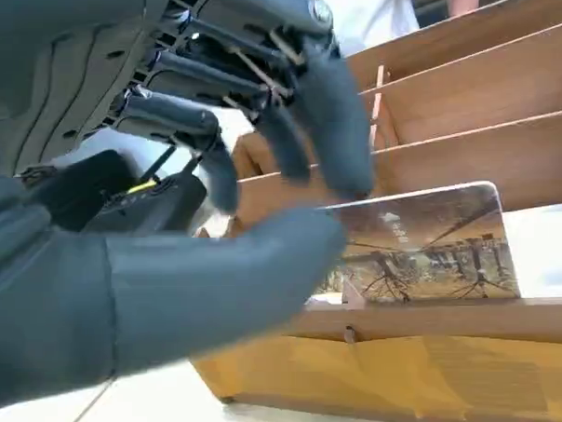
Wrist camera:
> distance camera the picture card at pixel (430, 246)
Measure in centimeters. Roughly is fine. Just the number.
11
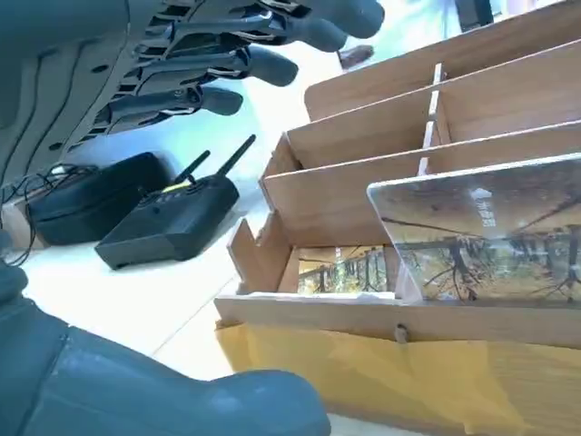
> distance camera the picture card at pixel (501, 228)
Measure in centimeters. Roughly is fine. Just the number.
10
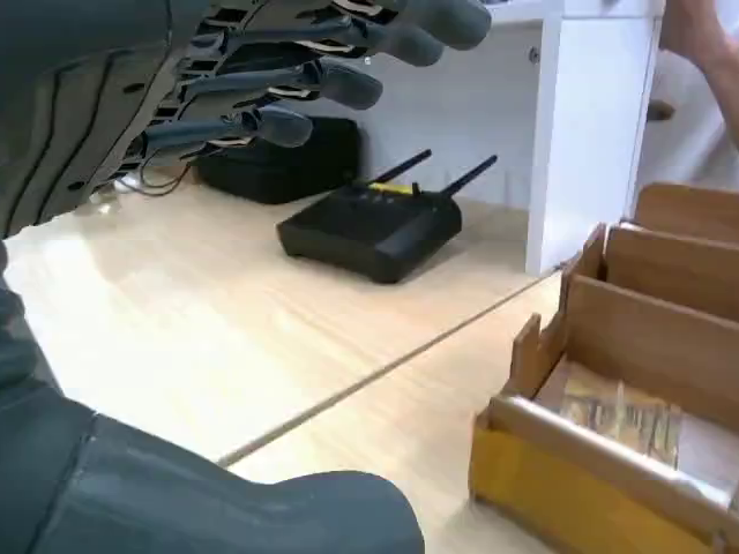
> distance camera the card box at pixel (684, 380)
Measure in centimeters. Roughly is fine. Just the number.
24
